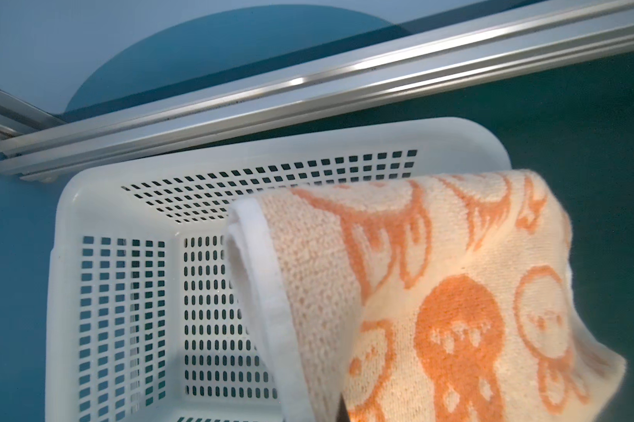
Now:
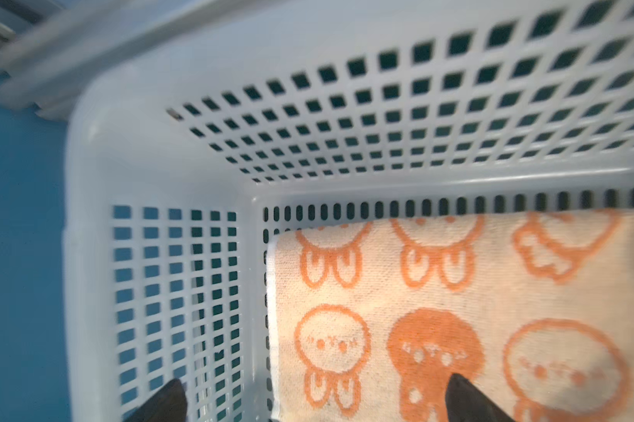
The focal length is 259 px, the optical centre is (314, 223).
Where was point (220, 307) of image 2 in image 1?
[150, 304]
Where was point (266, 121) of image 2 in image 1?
[177, 181]
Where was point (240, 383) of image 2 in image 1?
[164, 359]
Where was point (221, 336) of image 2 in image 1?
[150, 323]
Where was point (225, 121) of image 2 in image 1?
[155, 181]
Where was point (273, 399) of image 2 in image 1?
[191, 364]
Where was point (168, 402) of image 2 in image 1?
on the gripper
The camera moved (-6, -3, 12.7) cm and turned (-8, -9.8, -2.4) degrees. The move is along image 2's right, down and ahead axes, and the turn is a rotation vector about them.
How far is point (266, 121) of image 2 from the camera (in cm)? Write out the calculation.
Match in image 1: (177, 181)
Lens distortion: small, but non-square pixels can throw off triangulation
Depth ≈ 12.5 cm
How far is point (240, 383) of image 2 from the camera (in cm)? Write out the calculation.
Match in image 1: (164, 359)
Lens distortion: small, but non-square pixels can throw off triangulation
Depth ≈ 21.5 cm
